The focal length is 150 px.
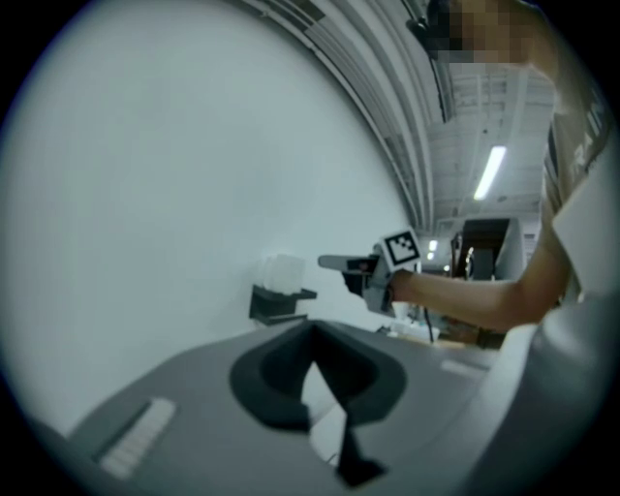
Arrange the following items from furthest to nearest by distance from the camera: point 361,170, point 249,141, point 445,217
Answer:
point 445,217, point 361,170, point 249,141

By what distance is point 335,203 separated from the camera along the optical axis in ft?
2.386

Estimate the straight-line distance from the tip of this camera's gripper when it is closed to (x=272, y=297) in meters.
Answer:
0.246

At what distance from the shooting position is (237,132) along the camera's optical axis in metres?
0.350

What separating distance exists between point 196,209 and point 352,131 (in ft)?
4.058

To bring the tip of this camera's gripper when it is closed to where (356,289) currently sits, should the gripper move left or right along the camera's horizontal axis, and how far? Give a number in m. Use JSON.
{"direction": "right", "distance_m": 0.095}

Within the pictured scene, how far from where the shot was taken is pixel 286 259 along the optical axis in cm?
39.6

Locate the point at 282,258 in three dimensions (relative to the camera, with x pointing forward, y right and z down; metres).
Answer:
(0.401, -0.081, 0.030)

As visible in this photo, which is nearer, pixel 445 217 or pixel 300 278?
pixel 300 278

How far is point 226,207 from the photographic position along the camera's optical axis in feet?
1.120

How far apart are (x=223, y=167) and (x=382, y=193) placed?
1516 mm

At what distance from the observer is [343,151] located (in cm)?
83.1

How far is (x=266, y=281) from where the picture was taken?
0.401 meters

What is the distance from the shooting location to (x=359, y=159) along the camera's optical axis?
102.1cm

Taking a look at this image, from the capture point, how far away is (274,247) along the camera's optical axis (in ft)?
1.483

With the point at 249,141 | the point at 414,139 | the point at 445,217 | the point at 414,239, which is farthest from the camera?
the point at 445,217

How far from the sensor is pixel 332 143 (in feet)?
2.430

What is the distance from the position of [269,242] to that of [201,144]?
0.338m

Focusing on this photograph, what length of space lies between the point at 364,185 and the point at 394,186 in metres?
1.414

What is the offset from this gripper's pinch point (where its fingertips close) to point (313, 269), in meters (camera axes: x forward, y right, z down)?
(0.477, 0.000, 0.038)

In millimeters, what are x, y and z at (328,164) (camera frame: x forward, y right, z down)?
(697, 90, -433)

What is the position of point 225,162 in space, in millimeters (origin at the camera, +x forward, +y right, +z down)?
(333, -236, -233)

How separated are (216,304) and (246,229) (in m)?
0.214

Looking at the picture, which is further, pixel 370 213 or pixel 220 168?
pixel 370 213

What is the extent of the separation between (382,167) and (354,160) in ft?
2.908

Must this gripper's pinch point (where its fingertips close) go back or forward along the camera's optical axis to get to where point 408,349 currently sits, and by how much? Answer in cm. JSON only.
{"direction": "back", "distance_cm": 5.5}

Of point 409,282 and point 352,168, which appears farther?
point 352,168
